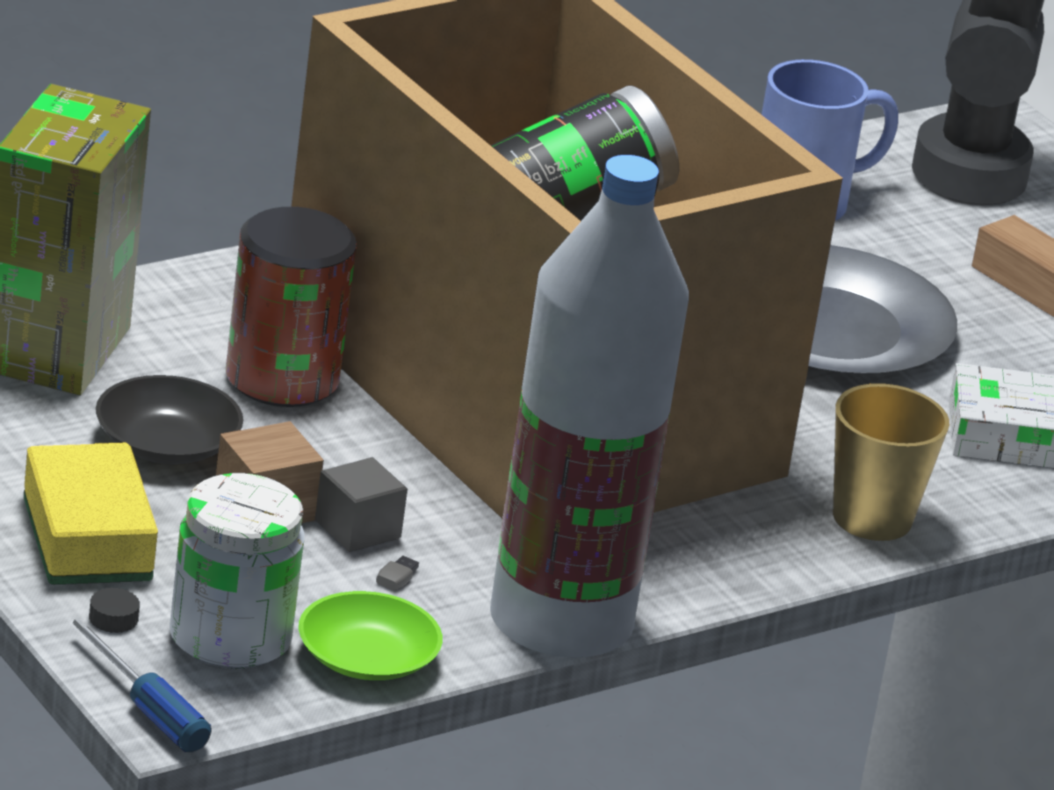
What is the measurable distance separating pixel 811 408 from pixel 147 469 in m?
0.454

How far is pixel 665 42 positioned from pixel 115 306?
391 mm

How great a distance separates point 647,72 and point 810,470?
0.907ft

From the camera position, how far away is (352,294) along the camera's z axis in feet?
9.947

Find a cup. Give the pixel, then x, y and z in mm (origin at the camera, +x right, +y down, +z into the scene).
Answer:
[884,458], at (221, 39, 2927)

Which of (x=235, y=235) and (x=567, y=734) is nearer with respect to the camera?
(x=567, y=734)

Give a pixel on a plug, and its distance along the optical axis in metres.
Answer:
(397,573), 2.855 metres

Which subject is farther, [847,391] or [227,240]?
[227,240]

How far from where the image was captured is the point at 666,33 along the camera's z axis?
524.3cm

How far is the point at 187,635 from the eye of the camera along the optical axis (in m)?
2.756

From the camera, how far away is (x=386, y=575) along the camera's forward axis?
9.360ft

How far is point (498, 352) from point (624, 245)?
22.7 centimetres

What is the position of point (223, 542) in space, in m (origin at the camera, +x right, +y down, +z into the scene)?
(-0.175, 0.085, 2.715)

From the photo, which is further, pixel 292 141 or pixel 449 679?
pixel 292 141

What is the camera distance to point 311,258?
9.713ft

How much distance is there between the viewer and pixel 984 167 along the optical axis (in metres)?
3.342

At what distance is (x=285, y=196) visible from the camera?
482.6 cm

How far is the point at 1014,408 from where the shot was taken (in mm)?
3068

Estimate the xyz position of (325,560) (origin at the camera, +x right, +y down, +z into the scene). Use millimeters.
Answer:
(-123, 101, 2872)
